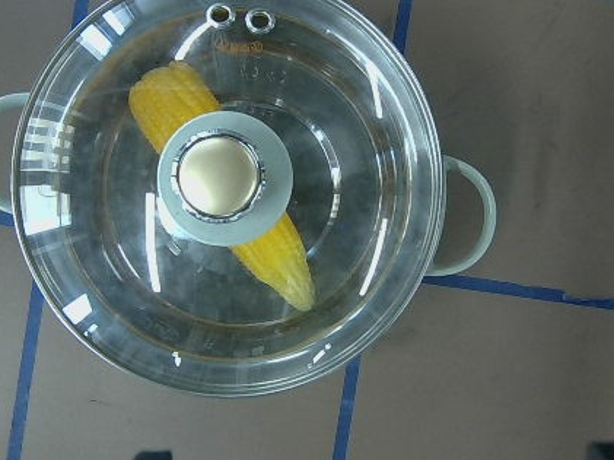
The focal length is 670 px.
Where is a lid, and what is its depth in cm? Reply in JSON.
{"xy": [343, 116], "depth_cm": 42.5}
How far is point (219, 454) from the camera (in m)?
0.51
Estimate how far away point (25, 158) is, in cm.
37.8
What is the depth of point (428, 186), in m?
0.39
